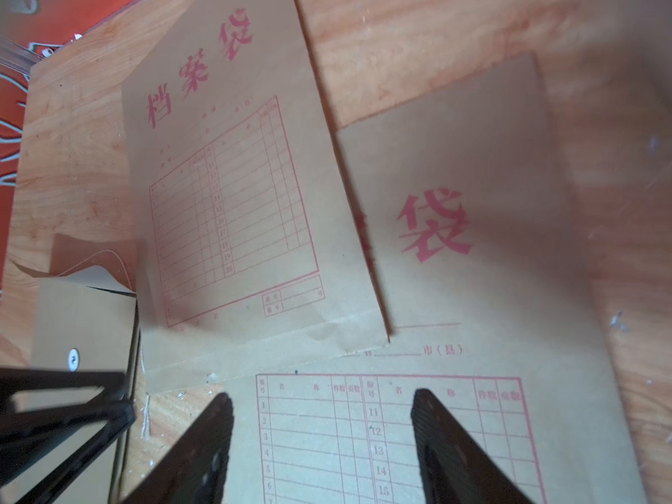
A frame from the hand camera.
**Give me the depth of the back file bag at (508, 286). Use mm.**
About 149 millimetres

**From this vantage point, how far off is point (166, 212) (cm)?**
About 27.4 centimetres

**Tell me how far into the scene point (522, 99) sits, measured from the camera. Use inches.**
About 6.0 inches

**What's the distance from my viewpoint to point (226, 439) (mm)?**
About 90 millimetres

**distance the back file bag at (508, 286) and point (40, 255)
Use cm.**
About 58.9 centimetres

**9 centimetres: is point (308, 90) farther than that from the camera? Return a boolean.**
True

